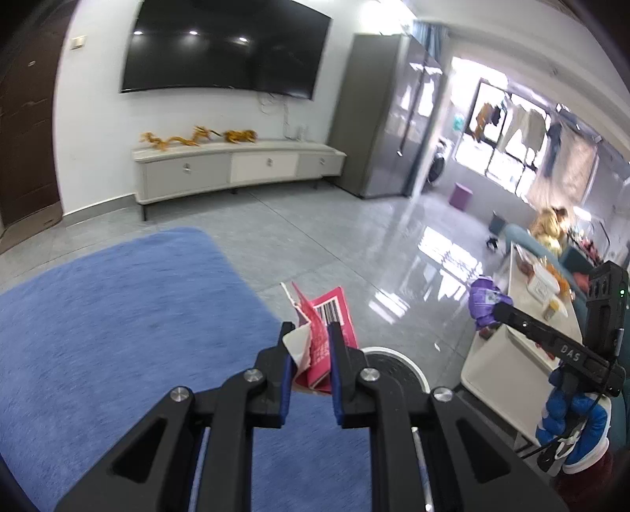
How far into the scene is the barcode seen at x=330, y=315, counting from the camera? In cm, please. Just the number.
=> 13.1
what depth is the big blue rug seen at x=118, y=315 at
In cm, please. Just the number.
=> 25.9
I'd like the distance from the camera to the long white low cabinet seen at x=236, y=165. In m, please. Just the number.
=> 1.505
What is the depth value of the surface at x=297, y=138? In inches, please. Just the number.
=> 80.2
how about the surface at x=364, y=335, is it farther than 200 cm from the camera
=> No.
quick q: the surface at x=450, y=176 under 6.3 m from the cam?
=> Yes.
